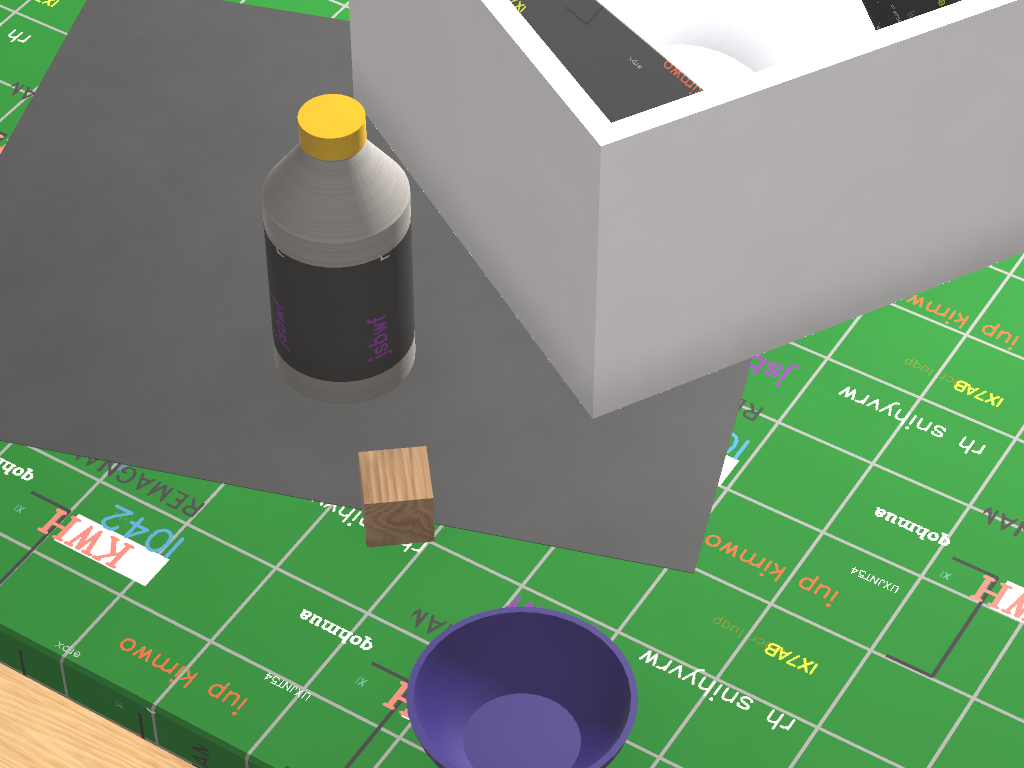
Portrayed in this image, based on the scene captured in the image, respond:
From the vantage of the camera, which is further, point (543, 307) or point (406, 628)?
point (543, 307)

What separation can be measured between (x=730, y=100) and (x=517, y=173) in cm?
12.5

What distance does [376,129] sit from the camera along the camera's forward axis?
150.6 cm

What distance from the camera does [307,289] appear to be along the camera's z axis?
4.331 feet

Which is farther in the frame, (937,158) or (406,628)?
(937,158)

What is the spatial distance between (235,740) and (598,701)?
155mm

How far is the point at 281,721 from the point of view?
124.2cm

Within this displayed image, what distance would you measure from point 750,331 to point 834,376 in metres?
0.046

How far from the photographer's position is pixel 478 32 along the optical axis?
1.327 metres

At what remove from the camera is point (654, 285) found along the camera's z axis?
1.321 metres

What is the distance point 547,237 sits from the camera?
4.386 ft

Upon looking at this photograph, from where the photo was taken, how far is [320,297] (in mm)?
1321

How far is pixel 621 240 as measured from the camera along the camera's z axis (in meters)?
1.289

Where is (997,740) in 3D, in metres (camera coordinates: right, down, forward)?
(0.206, 0.151, 1.236)

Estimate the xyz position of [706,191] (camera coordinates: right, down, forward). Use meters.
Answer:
(0.087, -0.086, 1.295)

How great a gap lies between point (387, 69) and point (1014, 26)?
0.321 metres
